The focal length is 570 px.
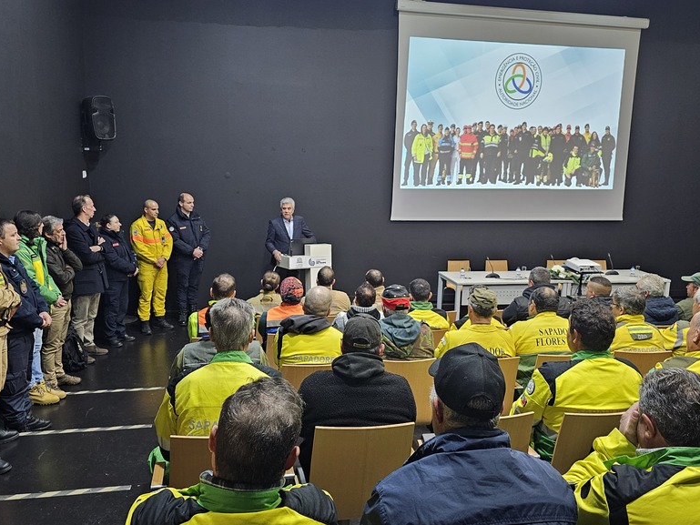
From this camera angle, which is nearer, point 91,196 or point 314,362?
point 314,362

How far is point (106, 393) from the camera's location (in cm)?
474

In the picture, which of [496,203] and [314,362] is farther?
[496,203]

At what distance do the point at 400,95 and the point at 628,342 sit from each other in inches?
194

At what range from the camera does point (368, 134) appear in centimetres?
773

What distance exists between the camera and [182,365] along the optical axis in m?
2.84

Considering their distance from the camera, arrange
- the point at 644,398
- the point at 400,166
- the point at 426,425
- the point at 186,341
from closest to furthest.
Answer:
the point at 644,398, the point at 426,425, the point at 186,341, the point at 400,166

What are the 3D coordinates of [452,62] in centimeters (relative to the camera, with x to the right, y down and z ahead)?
(138, -268, 768)

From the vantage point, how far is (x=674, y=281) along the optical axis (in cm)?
895

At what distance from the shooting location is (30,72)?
16.8 ft

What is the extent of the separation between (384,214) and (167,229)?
2898 mm

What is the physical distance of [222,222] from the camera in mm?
7507

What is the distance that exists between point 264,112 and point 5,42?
3.28 metres

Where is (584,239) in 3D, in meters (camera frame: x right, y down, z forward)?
(3.53, -0.34, 8.59)

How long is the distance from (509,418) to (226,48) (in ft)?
20.5

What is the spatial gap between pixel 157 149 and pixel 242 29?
6.02 feet

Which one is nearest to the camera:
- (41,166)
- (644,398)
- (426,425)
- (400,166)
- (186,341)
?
(644,398)

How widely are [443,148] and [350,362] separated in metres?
6.04

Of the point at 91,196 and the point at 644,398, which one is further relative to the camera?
the point at 91,196

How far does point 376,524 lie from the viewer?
136 centimetres

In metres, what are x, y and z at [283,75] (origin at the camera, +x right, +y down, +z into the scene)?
(-0.85, -2.40, 7.37)

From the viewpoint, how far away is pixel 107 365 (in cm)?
544

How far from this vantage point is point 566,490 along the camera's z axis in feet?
4.56
